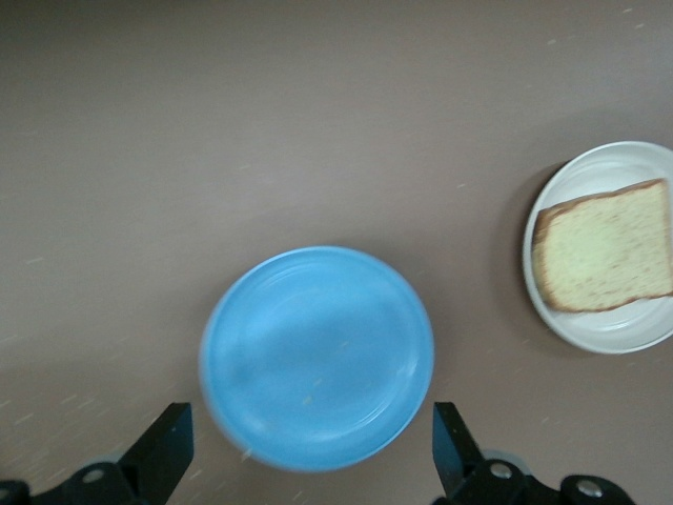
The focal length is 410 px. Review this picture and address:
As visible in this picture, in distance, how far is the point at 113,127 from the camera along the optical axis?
1.127 feet

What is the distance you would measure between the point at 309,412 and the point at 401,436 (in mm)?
95

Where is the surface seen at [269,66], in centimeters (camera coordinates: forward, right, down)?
(35.5, -6.2, -16.7)

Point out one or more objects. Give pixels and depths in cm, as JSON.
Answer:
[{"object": "blue plate", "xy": [317, 351], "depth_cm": 37.1}]

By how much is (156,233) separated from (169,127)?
0.300ft

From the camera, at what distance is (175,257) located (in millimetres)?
358

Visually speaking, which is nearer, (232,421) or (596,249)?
(232,421)

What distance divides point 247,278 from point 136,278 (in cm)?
10.1

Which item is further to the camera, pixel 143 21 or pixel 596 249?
pixel 596 249

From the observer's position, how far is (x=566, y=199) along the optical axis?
0.387 m

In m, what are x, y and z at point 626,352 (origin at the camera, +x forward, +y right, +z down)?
(0.418, 0.296, 0.099)

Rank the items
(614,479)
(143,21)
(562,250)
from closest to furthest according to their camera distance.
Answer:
(143,21), (562,250), (614,479)

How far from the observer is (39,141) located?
0.337m

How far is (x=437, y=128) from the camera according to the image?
1.238 ft

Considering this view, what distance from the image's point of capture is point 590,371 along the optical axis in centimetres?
41.4

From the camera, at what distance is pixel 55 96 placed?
0.336m

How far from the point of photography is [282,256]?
345mm

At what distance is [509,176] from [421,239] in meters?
0.106
